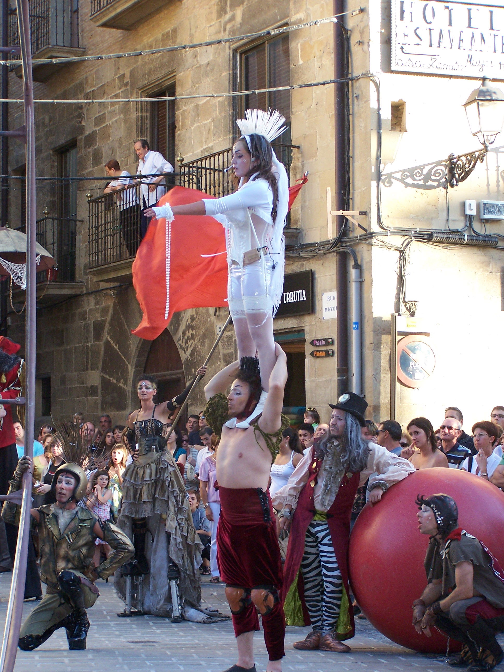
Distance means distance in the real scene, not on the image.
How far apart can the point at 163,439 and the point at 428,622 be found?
3.05m

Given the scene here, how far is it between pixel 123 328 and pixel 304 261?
4.98 meters

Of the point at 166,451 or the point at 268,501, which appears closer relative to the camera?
the point at 268,501

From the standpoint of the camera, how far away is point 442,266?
11992mm

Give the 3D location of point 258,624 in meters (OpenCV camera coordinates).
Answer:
(0.04, 1.65, 5.26)

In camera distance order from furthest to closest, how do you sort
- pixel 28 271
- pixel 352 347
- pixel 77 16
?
pixel 77 16 > pixel 352 347 > pixel 28 271

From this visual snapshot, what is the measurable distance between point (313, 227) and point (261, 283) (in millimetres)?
7900

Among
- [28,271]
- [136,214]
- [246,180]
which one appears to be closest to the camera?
[28,271]

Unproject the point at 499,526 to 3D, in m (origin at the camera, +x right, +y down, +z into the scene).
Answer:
(1.48, 1.13, 5.47)

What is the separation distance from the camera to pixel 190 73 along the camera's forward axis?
15.0 m

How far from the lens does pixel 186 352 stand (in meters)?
15.0

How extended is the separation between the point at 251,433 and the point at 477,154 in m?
7.99

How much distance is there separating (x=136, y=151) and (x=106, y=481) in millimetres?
7114

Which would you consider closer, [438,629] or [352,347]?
[438,629]

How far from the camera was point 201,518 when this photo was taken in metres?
9.96

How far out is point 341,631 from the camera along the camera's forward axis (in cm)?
597

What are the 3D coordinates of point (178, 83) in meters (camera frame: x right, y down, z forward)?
(-1.22, -4.21, 15.30)

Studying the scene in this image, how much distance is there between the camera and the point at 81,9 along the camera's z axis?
17922mm

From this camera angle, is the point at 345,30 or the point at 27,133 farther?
the point at 345,30

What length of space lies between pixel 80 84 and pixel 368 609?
14.6 m

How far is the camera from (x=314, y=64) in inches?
496

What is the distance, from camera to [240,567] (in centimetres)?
488

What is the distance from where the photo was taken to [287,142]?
1305 cm
